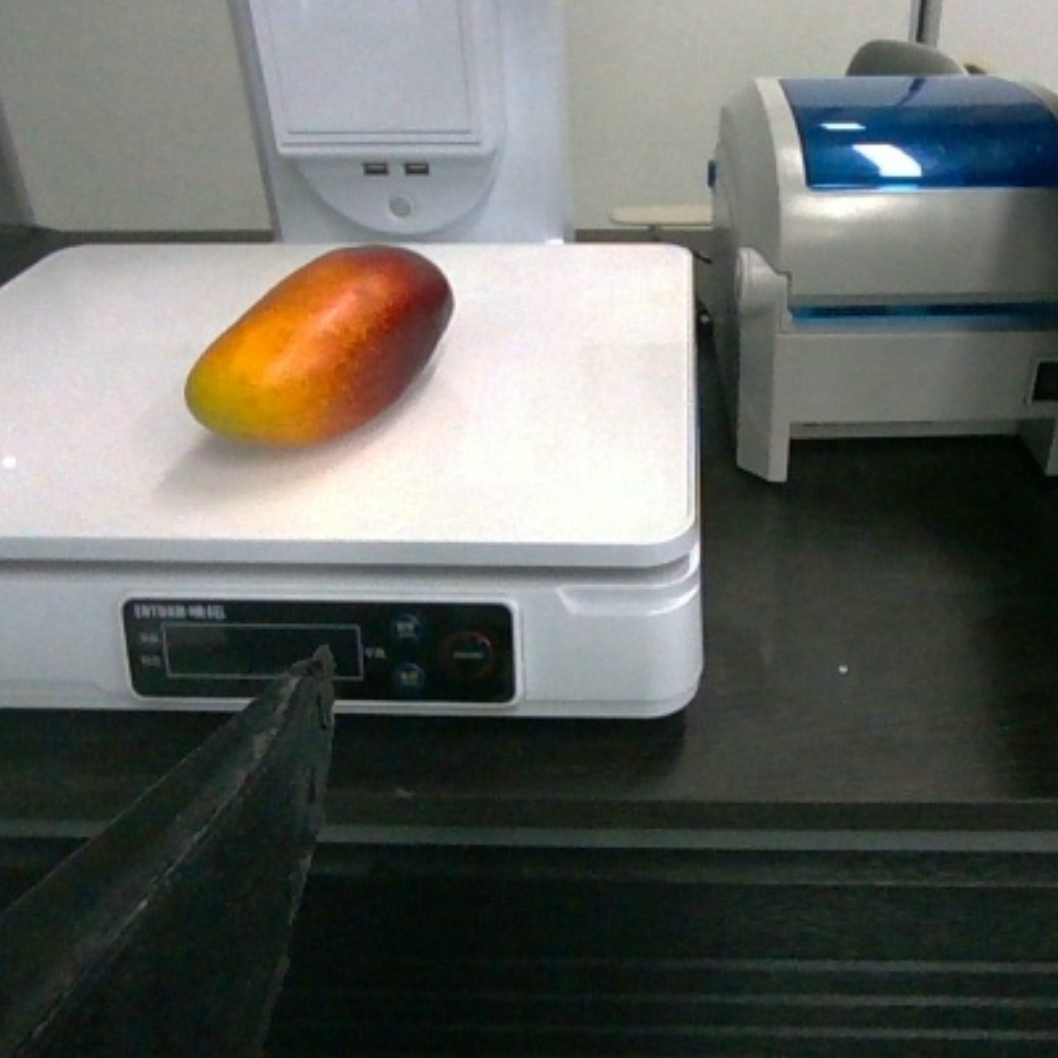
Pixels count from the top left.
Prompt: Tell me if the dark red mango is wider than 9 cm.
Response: Nope.

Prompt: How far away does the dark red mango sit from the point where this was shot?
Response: 37.3 cm.

